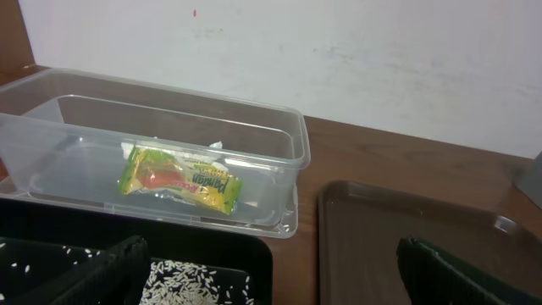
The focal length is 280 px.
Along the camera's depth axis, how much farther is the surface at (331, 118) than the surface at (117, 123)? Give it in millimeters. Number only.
243
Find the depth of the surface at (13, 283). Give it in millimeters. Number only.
220
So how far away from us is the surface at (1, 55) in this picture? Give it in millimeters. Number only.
539
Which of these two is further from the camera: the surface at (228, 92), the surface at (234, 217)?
surface at (228, 92)
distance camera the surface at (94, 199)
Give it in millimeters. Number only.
295
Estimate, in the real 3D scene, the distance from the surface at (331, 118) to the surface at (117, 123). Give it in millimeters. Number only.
426
